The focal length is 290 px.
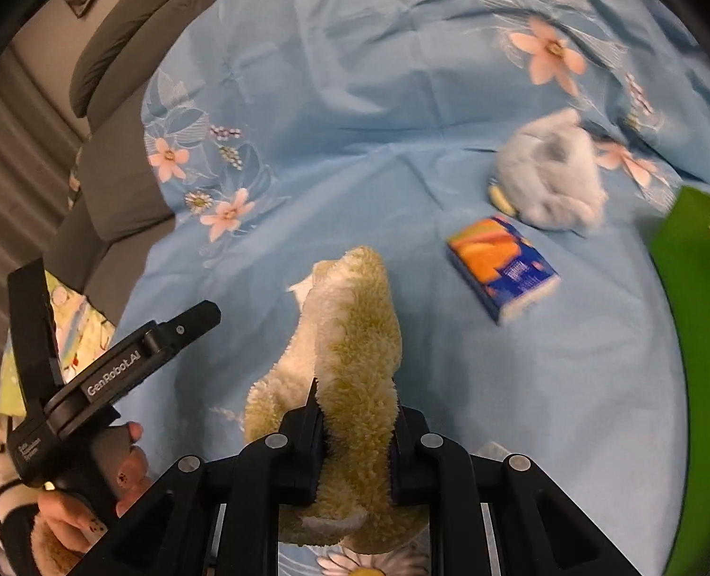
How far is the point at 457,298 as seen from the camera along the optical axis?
20.5cm

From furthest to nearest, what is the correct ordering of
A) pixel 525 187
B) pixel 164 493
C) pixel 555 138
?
pixel 525 187
pixel 555 138
pixel 164 493

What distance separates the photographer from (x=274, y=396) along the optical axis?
11.4 cm

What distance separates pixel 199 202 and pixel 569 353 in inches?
23.23

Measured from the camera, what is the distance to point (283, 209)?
36.1 cm

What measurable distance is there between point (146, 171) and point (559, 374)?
69.7cm

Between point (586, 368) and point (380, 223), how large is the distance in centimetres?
22.2

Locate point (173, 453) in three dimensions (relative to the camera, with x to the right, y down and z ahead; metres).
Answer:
(-0.185, 0.163, 0.216)

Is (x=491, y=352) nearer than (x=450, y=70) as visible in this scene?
Yes

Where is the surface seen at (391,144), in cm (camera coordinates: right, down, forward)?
(5.0, -19.7, 36.1)

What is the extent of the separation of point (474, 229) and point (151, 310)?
1.410 ft

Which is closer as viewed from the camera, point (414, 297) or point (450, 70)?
point (414, 297)

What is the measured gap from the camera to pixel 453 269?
220 millimetres

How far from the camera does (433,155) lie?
1.072 ft

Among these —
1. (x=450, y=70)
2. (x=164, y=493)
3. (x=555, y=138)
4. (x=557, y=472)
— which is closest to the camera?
(x=164, y=493)

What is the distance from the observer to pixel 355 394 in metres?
0.093

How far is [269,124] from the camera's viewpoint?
36.7 centimetres

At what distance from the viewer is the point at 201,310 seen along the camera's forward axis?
0.165m

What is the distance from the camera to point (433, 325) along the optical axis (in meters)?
0.201

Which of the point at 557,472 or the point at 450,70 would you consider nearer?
the point at 557,472

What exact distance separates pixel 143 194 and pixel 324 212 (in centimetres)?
47.3

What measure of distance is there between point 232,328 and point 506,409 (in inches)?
10.09

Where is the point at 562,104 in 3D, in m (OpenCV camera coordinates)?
(0.228, -0.211, 0.212)
